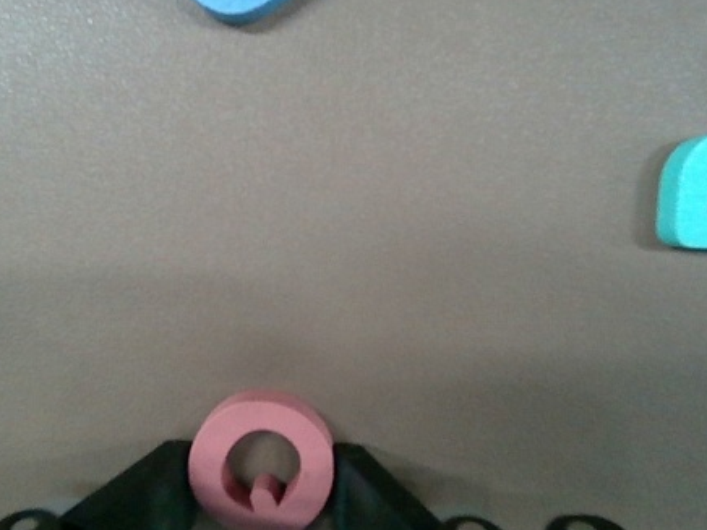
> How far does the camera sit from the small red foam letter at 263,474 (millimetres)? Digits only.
147
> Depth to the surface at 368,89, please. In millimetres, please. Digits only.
138
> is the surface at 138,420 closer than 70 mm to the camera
No
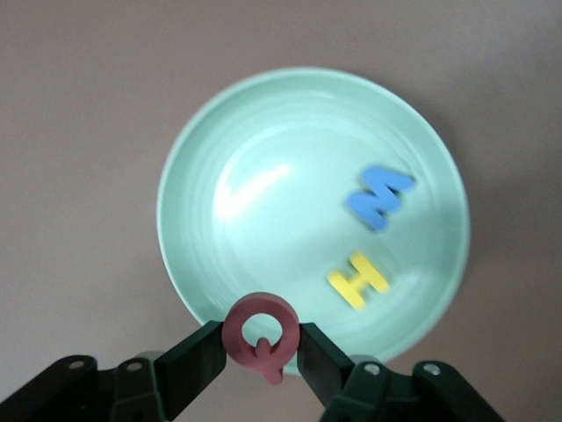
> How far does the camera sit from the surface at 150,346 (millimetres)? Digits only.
294
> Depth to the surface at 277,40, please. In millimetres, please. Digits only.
223
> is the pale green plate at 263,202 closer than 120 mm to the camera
No
